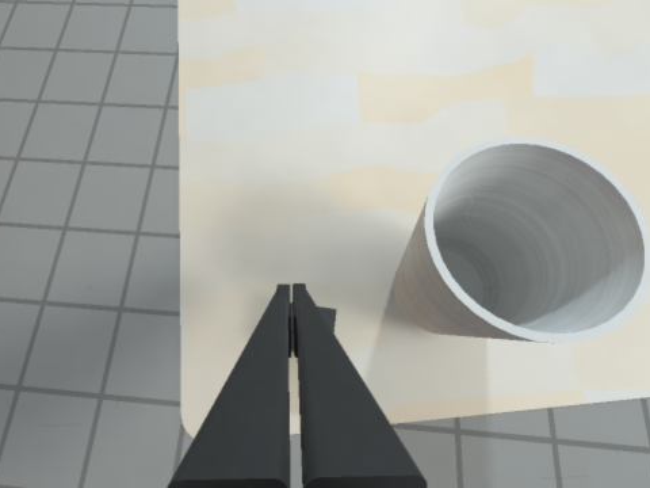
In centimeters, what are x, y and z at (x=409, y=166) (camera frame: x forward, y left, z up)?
(25.3, -5.5, 5.1)

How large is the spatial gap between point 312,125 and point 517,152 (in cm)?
14.4

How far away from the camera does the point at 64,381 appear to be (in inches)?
7.79

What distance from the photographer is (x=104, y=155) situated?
244 mm

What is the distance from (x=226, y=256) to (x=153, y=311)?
53mm

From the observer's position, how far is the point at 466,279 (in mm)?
226

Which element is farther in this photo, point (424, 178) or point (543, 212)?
point (424, 178)

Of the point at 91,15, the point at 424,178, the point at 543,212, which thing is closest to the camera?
the point at 543,212

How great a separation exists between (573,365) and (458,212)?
110mm

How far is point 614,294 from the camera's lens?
139 mm

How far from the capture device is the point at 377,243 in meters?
0.234

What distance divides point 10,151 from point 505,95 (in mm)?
348

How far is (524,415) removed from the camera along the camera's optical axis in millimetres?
209

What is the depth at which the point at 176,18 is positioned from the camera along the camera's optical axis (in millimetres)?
286

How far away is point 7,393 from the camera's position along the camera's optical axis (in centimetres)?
19.4

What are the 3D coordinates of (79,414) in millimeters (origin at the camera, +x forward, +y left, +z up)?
(193, 135, -93)

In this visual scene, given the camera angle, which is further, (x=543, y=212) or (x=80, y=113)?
(x=80, y=113)
